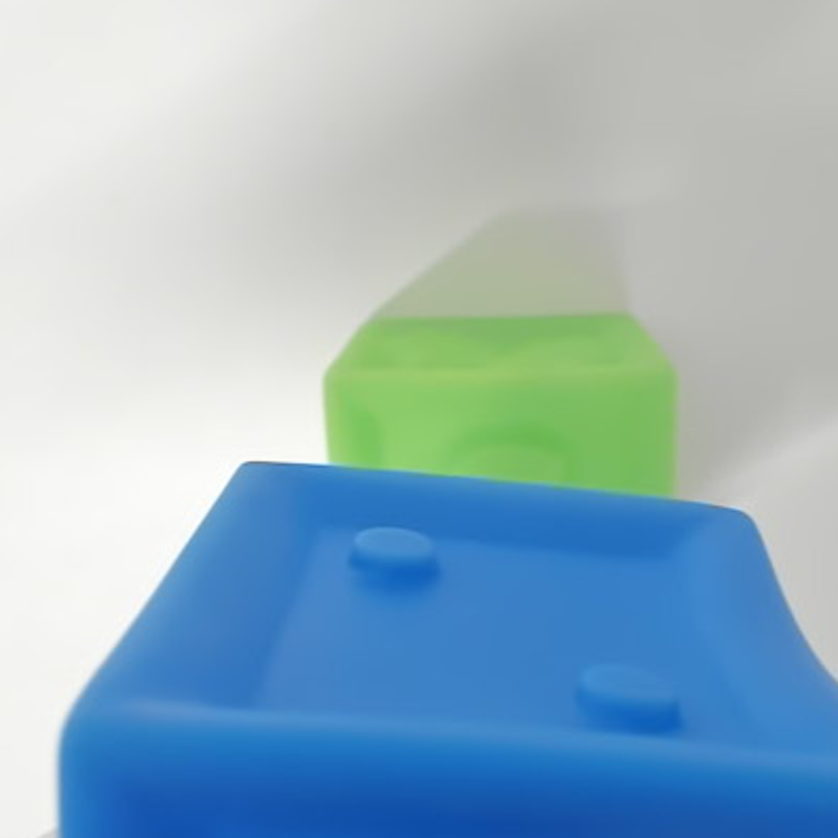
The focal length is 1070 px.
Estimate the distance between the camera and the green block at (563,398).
16.4 cm, roughly.
